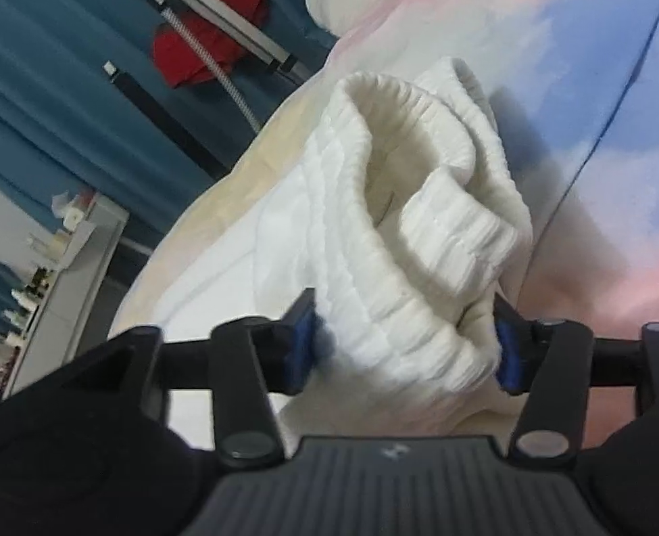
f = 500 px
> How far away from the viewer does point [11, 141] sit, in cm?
About 177.3 centimeters.
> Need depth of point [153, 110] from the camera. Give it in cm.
About 124.1 centimeters.
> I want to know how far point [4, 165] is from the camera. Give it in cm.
About 184.1 centimeters.
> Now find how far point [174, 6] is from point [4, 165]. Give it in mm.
About 1199 millimeters.
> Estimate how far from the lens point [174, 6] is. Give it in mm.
About 1236 millimeters.
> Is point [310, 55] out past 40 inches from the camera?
Yes.
